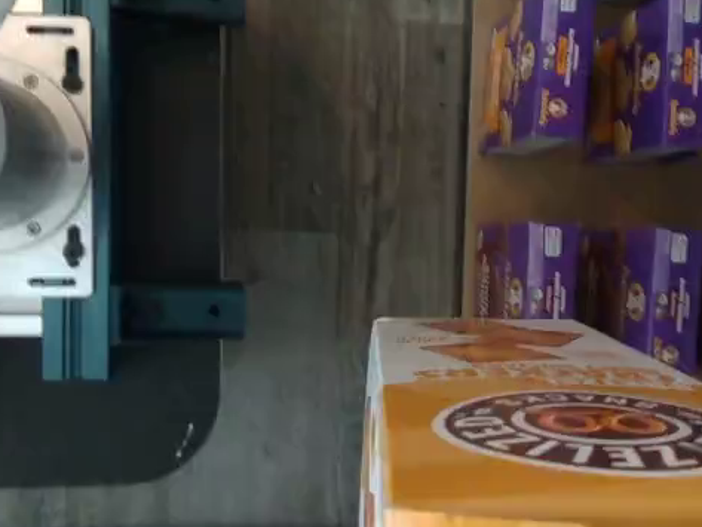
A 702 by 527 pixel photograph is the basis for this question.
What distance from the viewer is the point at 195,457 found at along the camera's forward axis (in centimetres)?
104.5

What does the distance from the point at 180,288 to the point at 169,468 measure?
14.4 centimetres

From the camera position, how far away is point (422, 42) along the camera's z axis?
1.059 m

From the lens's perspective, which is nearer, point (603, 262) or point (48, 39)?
point (48, 39)

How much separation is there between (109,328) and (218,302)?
0.275 ft

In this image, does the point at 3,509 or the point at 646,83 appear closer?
the point at 646,83

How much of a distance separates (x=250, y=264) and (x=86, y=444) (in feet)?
1.247

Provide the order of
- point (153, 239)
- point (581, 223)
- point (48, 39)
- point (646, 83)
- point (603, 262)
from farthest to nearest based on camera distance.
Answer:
point (581, 223) → point (603, 262) → point (646, 83) → point (153, 239) → point (48, 39)

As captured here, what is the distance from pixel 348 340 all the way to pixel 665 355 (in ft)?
1.259

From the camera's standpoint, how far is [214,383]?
28.03 inches

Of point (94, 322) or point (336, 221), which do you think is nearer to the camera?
point (94, 322)

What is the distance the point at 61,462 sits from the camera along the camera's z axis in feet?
2.297

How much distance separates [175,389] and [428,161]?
0.475 m

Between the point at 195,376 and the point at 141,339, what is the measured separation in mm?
67

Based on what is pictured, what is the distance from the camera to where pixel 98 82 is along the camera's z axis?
63.2 cm

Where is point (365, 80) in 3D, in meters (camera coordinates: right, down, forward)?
(0.018, -0.215, 1.054)

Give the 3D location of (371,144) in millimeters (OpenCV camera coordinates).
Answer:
(25, -141, 1056)

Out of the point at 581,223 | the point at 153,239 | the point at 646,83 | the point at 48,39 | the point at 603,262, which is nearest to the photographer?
the point at 48,39

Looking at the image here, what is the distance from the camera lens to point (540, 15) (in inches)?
31.27

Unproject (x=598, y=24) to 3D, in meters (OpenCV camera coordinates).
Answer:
(0.279, -0.269, 0.997)

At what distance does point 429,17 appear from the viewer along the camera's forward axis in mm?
1059

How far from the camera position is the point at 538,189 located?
0.993 m

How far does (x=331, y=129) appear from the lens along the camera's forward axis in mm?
1052
